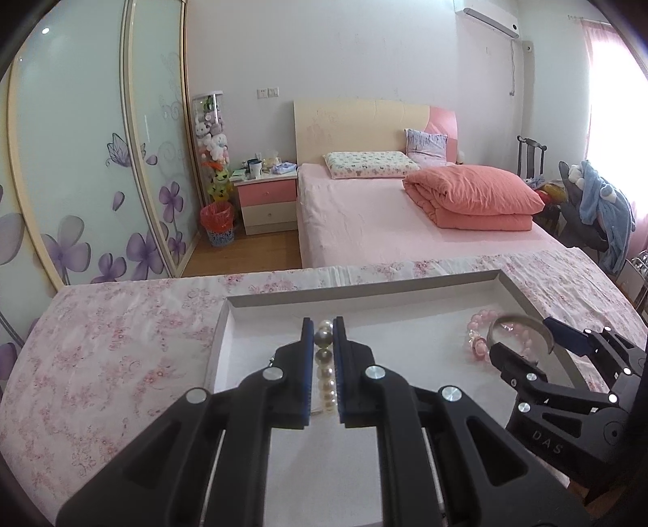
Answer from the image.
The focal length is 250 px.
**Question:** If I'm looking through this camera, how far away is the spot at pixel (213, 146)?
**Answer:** Approximately 162 centimeters

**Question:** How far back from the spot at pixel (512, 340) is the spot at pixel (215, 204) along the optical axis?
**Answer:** Approximately 161 centimeters

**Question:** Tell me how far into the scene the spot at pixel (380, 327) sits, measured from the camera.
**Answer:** Approximately 24 centimeters

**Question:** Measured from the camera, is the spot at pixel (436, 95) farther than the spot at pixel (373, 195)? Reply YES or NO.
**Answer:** YES

